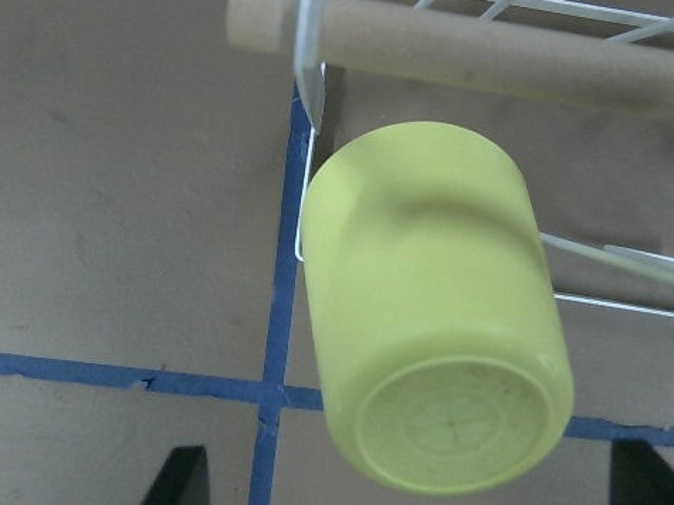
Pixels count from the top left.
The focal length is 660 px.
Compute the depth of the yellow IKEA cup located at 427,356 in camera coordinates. Around 13.9 centimeters
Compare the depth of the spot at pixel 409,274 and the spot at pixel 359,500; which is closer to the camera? The spot at pixel 409,274
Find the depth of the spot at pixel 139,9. Around 29.2 centimeters
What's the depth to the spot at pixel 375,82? Around 29.3 centimeters
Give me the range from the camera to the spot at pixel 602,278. Around 30.1 centimeters
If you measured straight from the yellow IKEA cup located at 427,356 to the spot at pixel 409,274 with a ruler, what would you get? Around 2.1 centimeters
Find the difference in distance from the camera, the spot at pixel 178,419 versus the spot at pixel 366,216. Around 13.7 centimeters
